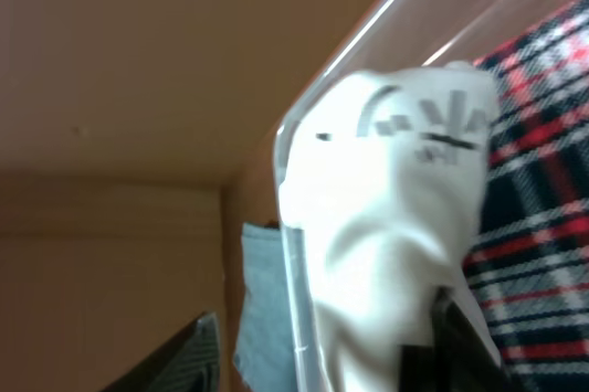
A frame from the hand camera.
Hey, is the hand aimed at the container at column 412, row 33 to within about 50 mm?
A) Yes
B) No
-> B
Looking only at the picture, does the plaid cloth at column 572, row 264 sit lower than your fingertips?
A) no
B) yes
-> A
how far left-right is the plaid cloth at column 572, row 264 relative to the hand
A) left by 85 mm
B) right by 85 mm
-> B
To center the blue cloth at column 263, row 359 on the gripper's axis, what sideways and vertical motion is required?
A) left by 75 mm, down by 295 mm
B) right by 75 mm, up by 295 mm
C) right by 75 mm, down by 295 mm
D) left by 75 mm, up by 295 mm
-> A
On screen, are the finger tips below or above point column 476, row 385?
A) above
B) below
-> A
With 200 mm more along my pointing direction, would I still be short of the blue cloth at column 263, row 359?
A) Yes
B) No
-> A
